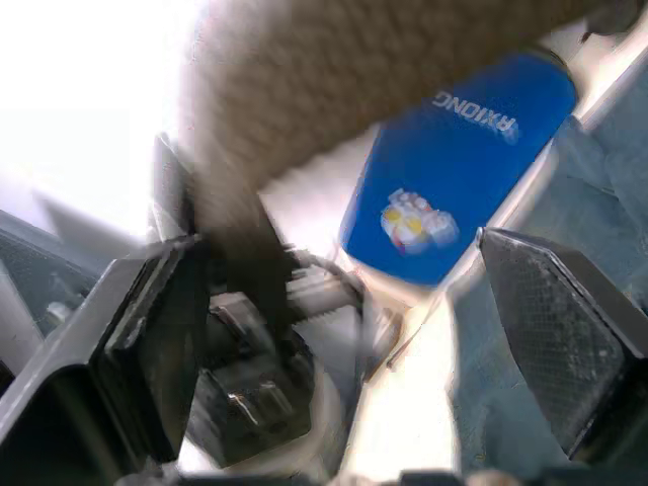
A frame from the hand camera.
- Could you estimate how far the point at <403, 390> is from the camera?
- Roughly 27.2in from the viewpoint.
- Is the point at <505, 451> set back farther from the camera than the point at <585, 441>? Answer yes or no.
- Yes
- Now find how far the point at <192, 389> is from the point at <403, 390>.
- The distance is about 26.5in.
